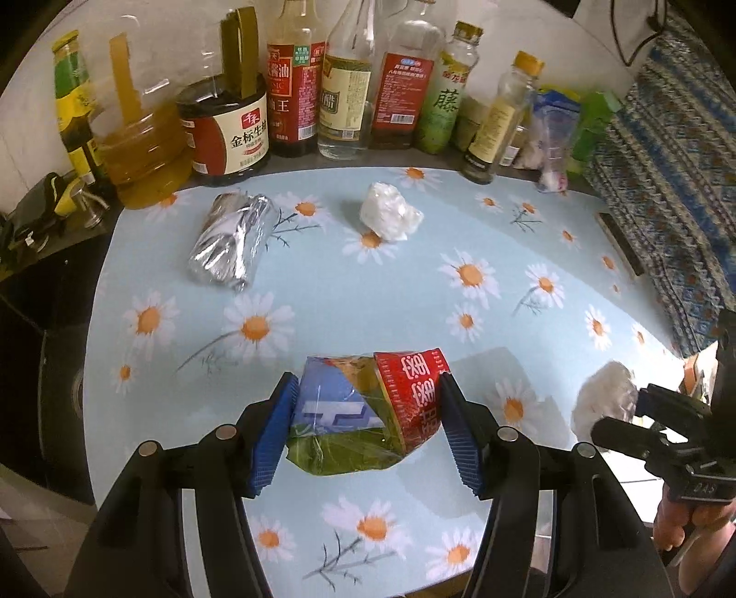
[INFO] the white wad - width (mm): 54
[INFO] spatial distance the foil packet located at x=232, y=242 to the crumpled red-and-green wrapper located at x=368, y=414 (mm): 160
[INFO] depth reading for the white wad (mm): 235
